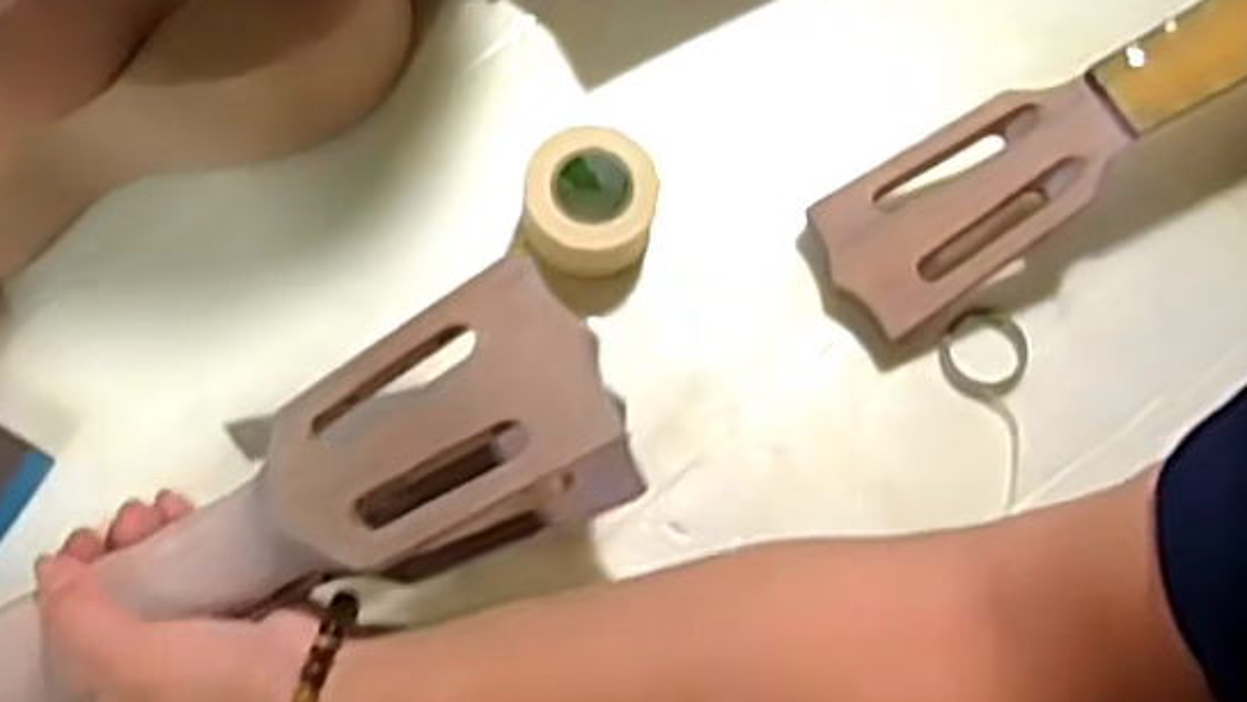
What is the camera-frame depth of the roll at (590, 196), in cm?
58.1
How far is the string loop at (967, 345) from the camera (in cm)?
57.0
